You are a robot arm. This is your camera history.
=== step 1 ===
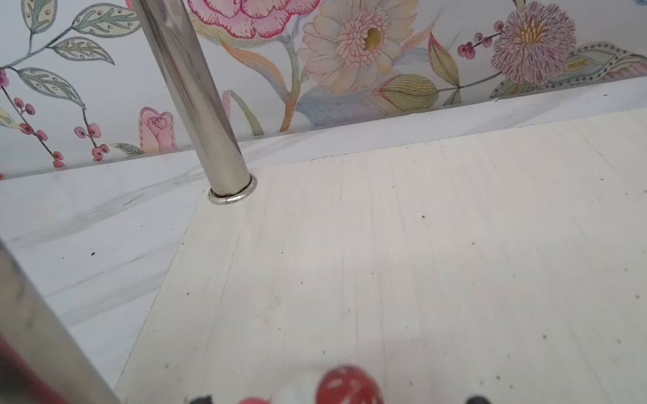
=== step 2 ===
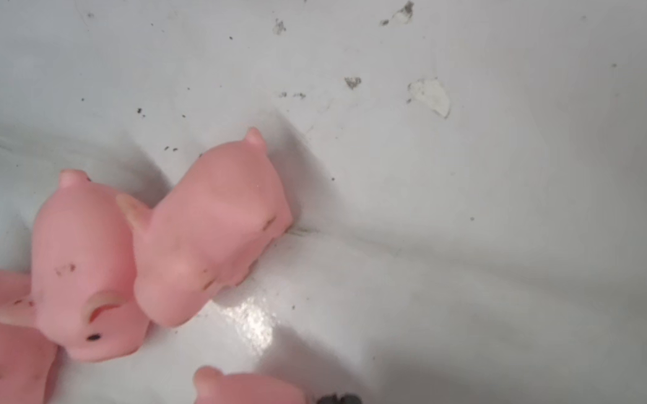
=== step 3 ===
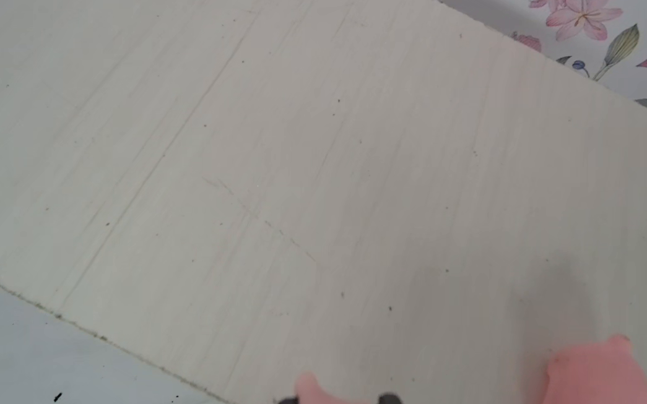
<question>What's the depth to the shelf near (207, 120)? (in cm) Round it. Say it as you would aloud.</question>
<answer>Sixteen centimetres</answer>
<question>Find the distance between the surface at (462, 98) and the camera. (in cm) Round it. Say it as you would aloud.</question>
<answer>Nineteen centimetres</answer>
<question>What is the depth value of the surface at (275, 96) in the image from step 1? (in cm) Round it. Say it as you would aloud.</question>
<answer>Forty-nine centimetres</answer>
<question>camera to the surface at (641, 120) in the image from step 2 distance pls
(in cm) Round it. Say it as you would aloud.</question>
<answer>Ten centimetres</answer>
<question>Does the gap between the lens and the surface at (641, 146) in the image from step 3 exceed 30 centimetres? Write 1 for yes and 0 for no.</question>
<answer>0</answer>
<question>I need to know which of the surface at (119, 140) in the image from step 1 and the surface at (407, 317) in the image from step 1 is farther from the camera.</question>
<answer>The surface at (119, 140) in the image from step 1</answer>
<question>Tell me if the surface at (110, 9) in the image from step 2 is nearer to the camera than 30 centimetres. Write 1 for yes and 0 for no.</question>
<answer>1</answer>
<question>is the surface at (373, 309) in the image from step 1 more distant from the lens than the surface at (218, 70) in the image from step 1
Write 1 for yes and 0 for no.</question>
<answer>0</answer>
